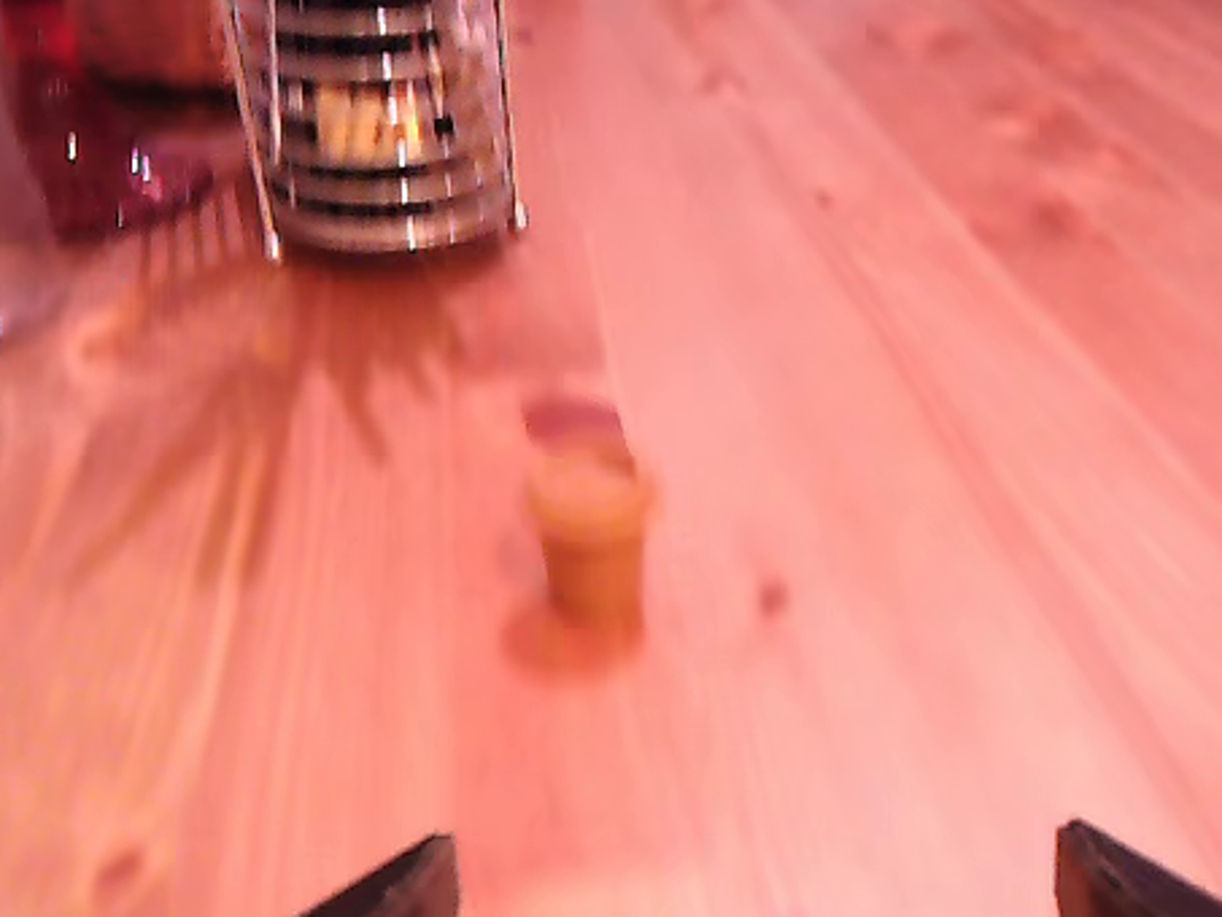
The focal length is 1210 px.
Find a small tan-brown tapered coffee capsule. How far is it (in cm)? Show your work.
Position in the image: (594, 497)
Edges: (592, 438), (592, 627)
Apparent size = 627 - 438 = 189 px
Physical size ≈ 4.1 cm
Distance = focal length * physical size / apparent size = 1210 * 4.1 / 189 = 26.2 cm
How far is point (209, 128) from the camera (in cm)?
51.1
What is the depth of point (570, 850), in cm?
21.4
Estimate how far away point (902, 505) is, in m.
0.299
